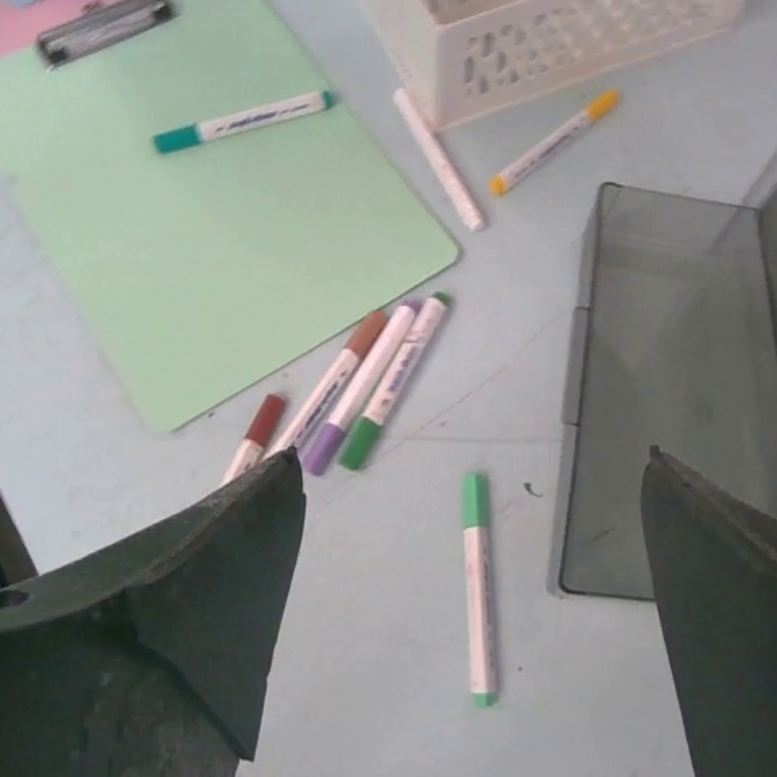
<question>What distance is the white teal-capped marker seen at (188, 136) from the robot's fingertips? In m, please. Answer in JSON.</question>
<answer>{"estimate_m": 0.414}</answer>
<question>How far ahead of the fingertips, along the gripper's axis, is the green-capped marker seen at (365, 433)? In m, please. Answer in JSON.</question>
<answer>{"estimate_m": 0.153}</answer>
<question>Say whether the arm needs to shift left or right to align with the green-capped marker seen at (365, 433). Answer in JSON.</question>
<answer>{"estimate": "left"}</answer>
